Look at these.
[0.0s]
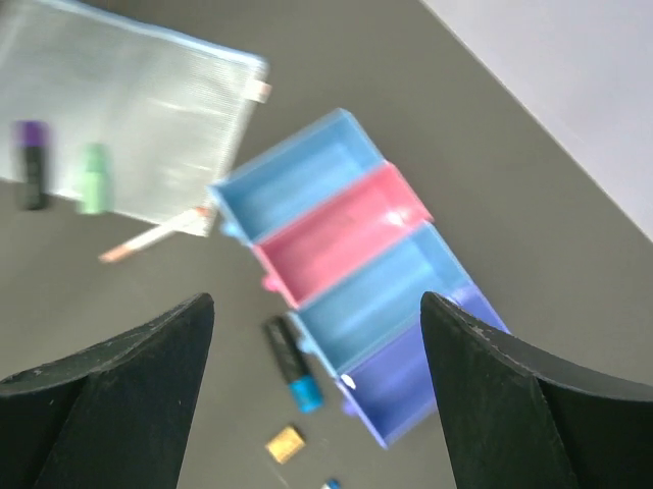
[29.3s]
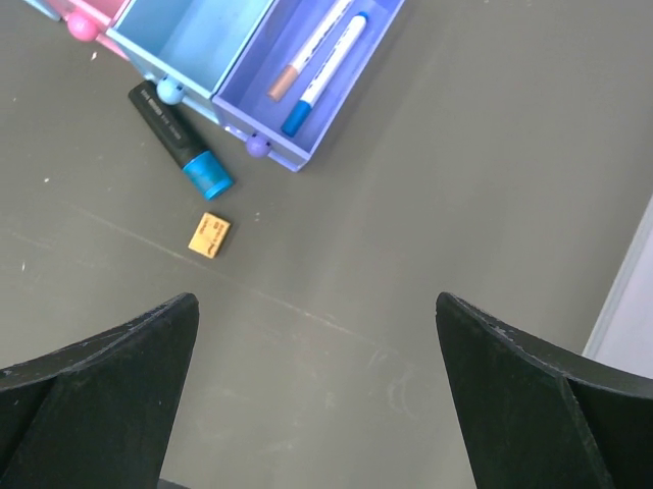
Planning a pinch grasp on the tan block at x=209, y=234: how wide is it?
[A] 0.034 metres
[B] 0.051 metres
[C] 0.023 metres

C

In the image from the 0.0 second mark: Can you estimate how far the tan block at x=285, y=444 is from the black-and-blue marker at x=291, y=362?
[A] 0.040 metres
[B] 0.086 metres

B

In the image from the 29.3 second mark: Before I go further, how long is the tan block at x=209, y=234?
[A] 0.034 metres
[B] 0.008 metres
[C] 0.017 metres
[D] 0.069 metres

A

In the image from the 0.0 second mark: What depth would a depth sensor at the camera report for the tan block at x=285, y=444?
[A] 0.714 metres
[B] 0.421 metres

B

